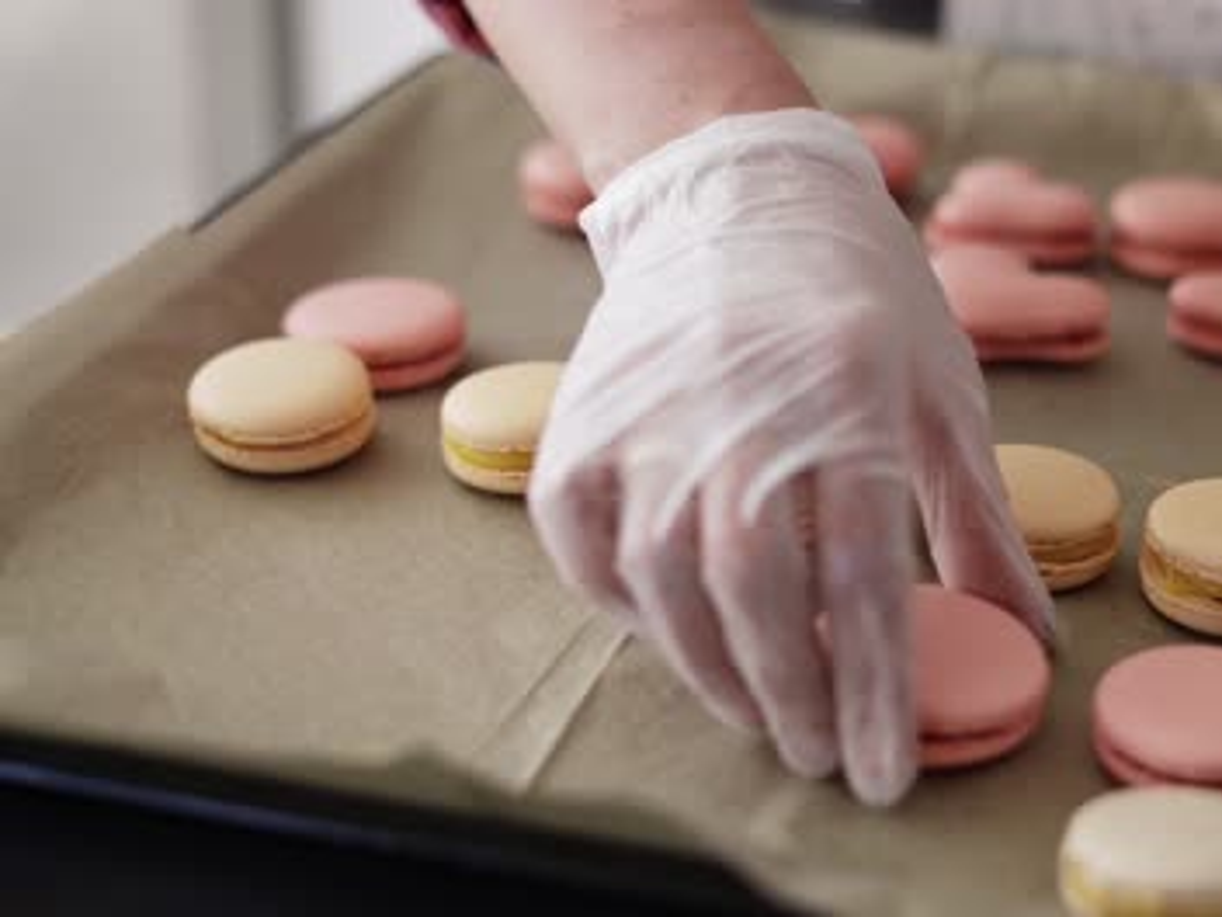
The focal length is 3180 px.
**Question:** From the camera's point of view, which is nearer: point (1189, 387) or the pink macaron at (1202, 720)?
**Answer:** pink macaron at (1202, 720)

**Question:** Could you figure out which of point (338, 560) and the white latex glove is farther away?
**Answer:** point (338, 560)

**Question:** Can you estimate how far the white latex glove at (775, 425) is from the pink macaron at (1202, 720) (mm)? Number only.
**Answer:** 121

